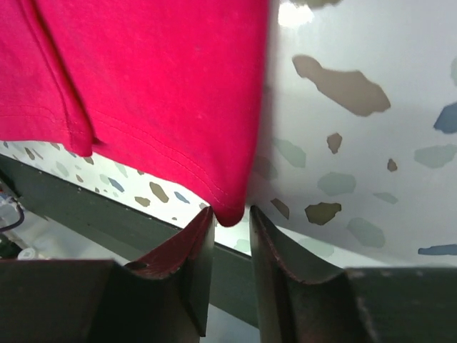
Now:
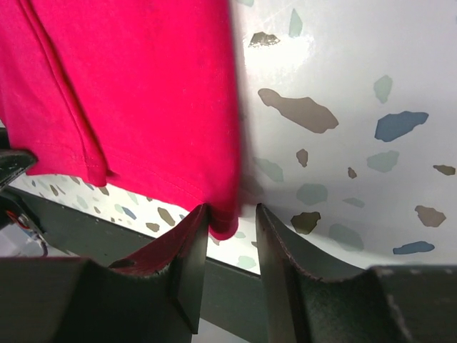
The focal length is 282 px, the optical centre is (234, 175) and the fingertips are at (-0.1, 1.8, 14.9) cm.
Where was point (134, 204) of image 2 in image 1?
[122, 176]
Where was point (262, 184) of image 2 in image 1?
[278, 167]
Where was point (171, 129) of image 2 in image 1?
[175, 97]
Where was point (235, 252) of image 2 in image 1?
[234, 235]
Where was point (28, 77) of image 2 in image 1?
out of view
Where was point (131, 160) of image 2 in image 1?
[123, 129]
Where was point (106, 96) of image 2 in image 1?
[94, 49]
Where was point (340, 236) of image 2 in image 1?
[360, 231]
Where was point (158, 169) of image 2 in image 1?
[155, 142]
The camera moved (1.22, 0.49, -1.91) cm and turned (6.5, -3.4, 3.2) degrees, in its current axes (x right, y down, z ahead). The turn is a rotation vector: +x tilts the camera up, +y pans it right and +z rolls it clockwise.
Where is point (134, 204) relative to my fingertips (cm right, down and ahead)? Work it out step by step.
In image 1: (122, 176)
Lens distortion: small
With the camera's turn undone = (122, 176) rotated by (-6.5, 3.4, -3.2) degrees = (141, 213)
Disparity in y = 213 - 204 = 9 px, too small to triangulate
Depth by eye ≈ 22.5 cm
Right of the camera = (x - centre x) * depth / focal length = (134 - 234) * 22.5 / 282 = -8.0 cm
Down from the camera = (y - centre y) * depth / focal length = (204 - 175) * 22.5 / 282 = 2.3 cm
Offset = (right, down, depth) - fingertips = (-8.0, 2.3, 22.5) - (-0.1, 1.8, 14.9) = (-7.9, 0.5, 7.6) cm
Is that point where the fingertips would close? no
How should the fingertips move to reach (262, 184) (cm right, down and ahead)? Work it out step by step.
In image 1: (278, 167)
Lens distortion: small
With the camera's turn undone = (278, 167) rotated by (-6.5, 3.4, -3.2) degrees = (296, 196)
Disparity in x = 296 - 262 = 34 px
Pixels from centre = 296 - 234 = 62 px
Depth = (focal length * move right - pixels from centre * move ahead) / disparity = (282 * 1.22 - 62 * (-1.91)) / 34 = (344.04 - (-118.42)) / 34 = 462.46 / 34 = 13.6 cm
Right of the camera = (x - centre x) * depth / focal length = (262 - 234) * 13.6 / 282 = 1.4 cm
Down from the camera = (y - centre y) * depth / focal length = (184 - 175) * 13.6 / 282 = 0.4 cm
Offset = (right, down, depth) - fingertips = (1.4, 0.4, 13.6) - (-0.1, 1.8, 14.9) = (1.5, -1.4, -1.3) cm
Is that point where the fingertips would close? no
